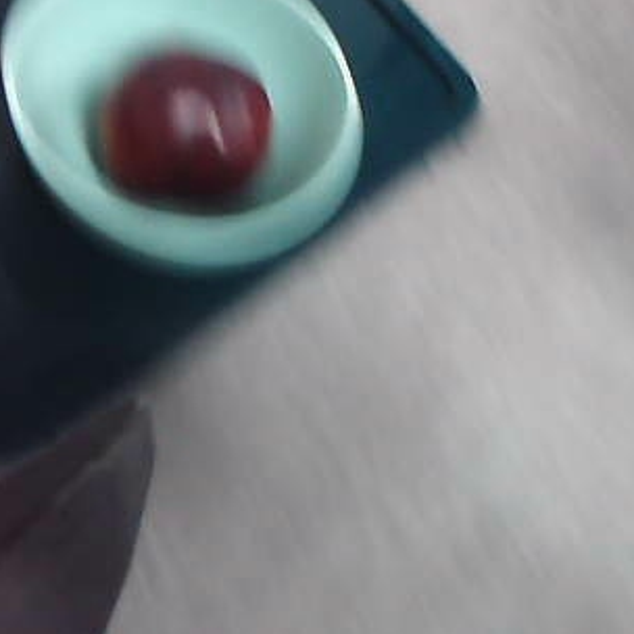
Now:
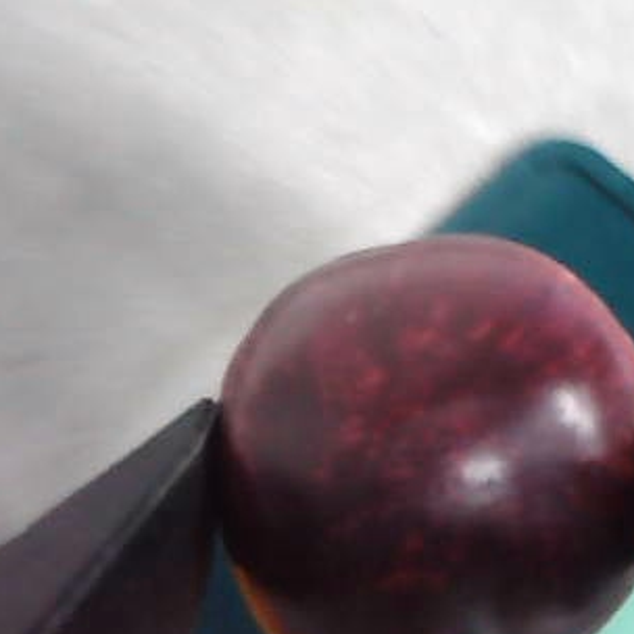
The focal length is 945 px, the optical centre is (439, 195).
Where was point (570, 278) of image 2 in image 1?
moved
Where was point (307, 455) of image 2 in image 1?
moved
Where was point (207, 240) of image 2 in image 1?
out of view
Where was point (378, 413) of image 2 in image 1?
moved
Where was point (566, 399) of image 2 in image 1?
moved
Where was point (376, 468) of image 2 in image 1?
moved
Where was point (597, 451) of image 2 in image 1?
moved
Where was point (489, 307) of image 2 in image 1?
moved
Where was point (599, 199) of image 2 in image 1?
out of view
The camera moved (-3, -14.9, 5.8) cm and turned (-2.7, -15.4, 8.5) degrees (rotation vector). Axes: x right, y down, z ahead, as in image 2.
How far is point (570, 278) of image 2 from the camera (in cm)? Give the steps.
Same point in image 1: it moved, so can't triangulate
Depth ≈ 12.0 cm
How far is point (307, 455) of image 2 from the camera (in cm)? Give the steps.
Same point in image 1: it moved, so can't triangulate
Depth ≈ 10.2 cm
